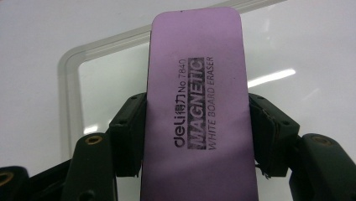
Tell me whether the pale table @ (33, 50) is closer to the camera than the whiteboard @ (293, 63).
No.

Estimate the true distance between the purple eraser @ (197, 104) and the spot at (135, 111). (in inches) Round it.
1 in.

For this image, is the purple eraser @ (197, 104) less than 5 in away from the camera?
Yes.

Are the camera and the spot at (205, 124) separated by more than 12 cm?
No.

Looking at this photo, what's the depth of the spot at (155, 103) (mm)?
84 mm.

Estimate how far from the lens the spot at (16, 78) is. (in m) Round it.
0.17 m.

